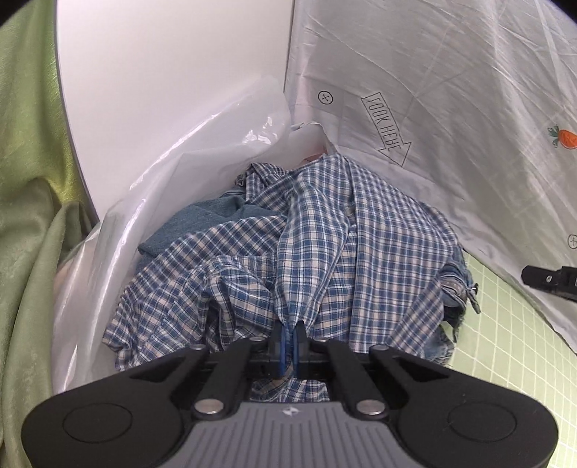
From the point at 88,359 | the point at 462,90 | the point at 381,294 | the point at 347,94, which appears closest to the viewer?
the point at 88,359

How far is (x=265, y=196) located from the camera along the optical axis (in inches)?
12.78

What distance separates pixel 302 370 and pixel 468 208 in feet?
1.503

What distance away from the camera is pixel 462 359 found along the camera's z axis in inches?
10.75

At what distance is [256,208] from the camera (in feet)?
1.010

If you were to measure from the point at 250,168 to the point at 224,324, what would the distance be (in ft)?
0.773

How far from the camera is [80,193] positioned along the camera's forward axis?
24.9cm

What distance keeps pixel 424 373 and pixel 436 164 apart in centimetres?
43.8

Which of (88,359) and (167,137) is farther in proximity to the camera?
(167,137)

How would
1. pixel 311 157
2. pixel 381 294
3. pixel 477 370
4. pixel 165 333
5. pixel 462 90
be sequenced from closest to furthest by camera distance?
pixel 165 333
pixel 381 294
pixel 477 370
pixel 462 90
pixel 311 157

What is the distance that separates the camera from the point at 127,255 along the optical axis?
0.187 meters

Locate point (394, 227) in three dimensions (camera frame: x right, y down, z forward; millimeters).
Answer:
(103, -8, 255)

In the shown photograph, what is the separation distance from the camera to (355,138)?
480 millimetres

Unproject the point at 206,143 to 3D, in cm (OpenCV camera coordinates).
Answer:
(-9.2, -10.5, 29.2)

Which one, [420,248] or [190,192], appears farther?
[190,192]

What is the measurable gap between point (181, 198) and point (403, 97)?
374 mm

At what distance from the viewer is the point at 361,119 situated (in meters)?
0.452

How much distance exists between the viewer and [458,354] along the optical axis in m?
0.278

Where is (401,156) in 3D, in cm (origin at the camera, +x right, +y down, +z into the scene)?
(20.0, -14.3, 44.9)

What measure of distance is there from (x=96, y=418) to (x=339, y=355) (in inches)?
3.11

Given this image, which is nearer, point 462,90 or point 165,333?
point 165,333

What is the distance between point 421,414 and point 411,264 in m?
0.204

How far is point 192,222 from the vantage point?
0.282 meters
